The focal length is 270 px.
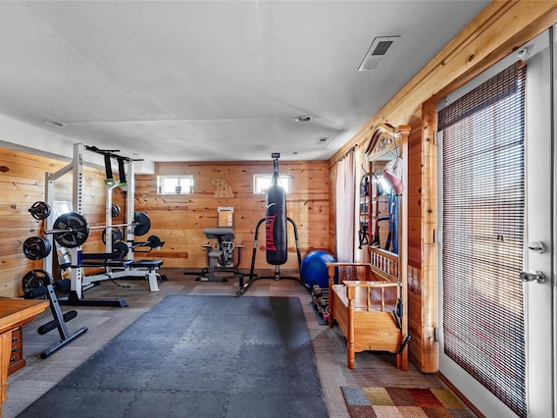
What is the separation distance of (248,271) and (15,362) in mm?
3754

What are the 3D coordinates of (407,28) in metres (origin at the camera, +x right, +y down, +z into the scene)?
(0.73, -1.03, 1.56)

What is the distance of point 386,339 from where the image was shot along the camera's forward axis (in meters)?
2.20

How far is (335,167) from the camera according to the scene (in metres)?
4.85

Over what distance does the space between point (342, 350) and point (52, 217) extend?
4216mm

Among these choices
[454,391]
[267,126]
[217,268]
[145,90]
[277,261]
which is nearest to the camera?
[454,391]

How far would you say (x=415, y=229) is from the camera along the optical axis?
7.19ft

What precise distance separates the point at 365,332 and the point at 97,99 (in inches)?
123

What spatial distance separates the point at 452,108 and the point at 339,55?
860 mm

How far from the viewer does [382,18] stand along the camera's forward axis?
57.6 inches

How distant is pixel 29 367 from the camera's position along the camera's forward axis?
2073 mm

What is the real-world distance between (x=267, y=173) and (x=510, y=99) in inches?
174

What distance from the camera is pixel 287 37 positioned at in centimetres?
160

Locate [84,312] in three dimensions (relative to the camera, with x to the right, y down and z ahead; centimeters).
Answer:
(-243, 129, 325)

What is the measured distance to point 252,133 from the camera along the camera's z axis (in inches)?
142

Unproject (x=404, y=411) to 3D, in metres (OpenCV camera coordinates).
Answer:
(0.78, 1.27, 1.71)

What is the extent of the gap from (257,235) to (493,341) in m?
3.74

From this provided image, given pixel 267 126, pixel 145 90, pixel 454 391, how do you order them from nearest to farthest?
pixel 454 391 < pixel 145 90 < pixel 267 126

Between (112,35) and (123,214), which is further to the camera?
(123,214)

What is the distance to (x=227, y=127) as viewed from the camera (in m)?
3.30

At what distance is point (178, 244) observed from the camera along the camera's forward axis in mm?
5662

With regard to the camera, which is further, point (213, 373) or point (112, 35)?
point (213, 373)
